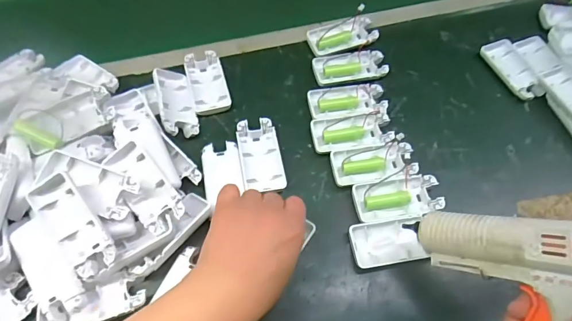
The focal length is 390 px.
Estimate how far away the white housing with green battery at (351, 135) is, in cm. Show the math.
Opposite edges: (311, 135), (387, 122)
Physical size ≈ 9.3 cm
Size in pixels = sqrt((387 - 311)^2 + (135 - 122)^2) = 77 px
Distance from the camera = focal length * physical size / size in pixels = 390 * 9.3 / 77 = 47.1 cm
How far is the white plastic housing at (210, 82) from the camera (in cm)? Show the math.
Opposite edges: (193, 53), (209, 115)
Physical size ≈ 8.2 cm
Size in pixels = sqrt((209 - 193)^2 + (115 - 53)^2) = 64 px
Distance from the camera = focal length * physical size / size in pixels = 390 * 8.2 / 64 = 50.0 cm
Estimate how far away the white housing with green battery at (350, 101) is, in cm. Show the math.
Opposite edges: (307, 100), (383, 91)
Physical size ≈ 9.6 cm
Size in pixels = sqrt((383 - 307)^2 + (100 - 91)^2) = 77 px
Distance from the camera = focal length * physical size / size in pixels = 390 * 9.6 / 77 = 48.6 cm
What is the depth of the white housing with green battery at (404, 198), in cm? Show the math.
Opposite edges: (356, 212), (444, 197)
Physical size ≈ 9.8 cm
Size in pixels = sqrt((444 - 356)^2 + (212 - 197)^2) = 89 px
Distance from the camera = focal length * physical size / size in pixels = 390 * 9.8 / 89 = 42.9 cm
